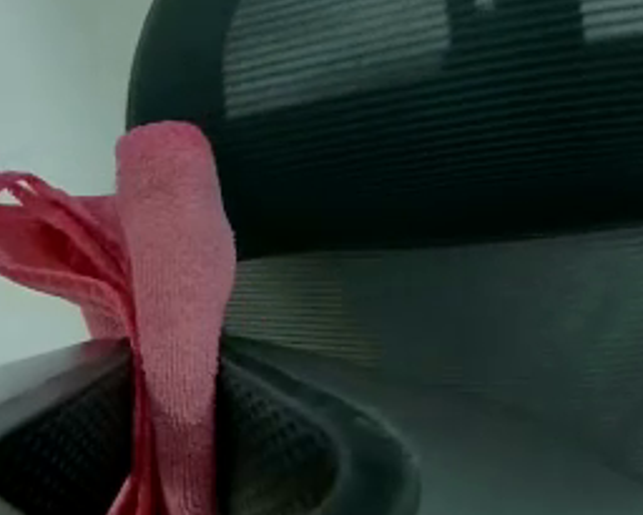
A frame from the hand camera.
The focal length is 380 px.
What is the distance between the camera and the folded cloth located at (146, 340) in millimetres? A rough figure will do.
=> Around 88 mm
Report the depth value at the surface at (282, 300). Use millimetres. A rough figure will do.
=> Around 260 mm
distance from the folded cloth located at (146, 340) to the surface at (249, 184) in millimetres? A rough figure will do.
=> Around 90 mm
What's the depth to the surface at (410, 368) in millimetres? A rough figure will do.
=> Around 247 mm
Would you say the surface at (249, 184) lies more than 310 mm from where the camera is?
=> No
